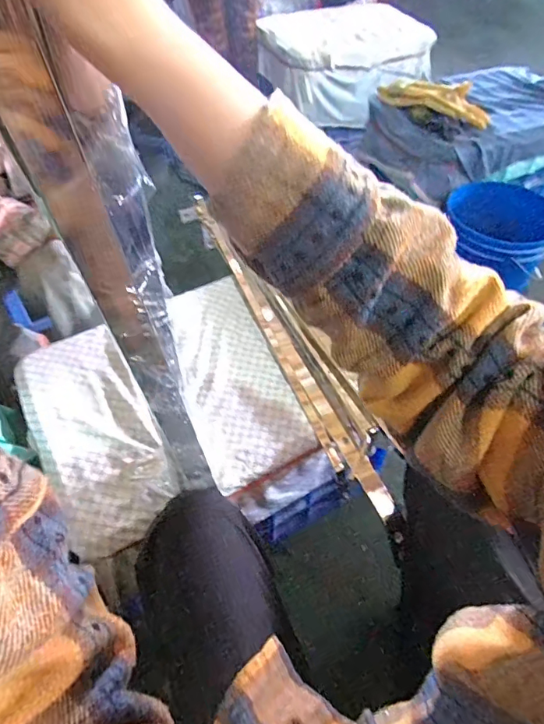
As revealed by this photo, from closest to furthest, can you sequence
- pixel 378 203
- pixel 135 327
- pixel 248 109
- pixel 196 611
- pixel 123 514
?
pixel 248 109
pixel 378 203
pixel 135 327
pixel 196 611
pixel 123 514

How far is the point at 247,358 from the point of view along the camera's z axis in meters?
0.842

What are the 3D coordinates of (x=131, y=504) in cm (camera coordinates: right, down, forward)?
(-19.9, 20.1, 67.8)

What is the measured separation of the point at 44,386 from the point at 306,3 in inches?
88.29

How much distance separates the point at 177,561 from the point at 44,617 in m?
0.402

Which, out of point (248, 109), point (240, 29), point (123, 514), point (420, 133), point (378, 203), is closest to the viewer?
point (248, 109)

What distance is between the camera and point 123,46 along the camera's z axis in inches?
6.80

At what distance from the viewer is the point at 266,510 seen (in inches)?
31.72

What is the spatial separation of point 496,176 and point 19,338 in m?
1.339

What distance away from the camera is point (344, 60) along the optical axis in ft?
5.850

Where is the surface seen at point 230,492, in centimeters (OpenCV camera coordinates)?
(-6.1, 19.0, 69.5)

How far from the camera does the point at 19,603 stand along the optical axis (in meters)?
0.181

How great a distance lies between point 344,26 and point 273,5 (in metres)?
0.451

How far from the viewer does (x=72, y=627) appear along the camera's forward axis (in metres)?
0.208

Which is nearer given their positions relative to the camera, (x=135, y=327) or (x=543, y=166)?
(x=135, y=327)

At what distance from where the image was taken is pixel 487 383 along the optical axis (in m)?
0.241

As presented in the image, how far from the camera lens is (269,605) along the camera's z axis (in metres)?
0.546

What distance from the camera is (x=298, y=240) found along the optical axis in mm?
227

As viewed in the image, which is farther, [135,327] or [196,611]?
[196,611]

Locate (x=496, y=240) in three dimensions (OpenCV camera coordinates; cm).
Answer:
(58.9, -31.8, 125.4)

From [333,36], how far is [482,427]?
77.30 inches

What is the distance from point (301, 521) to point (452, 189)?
0.928 meters
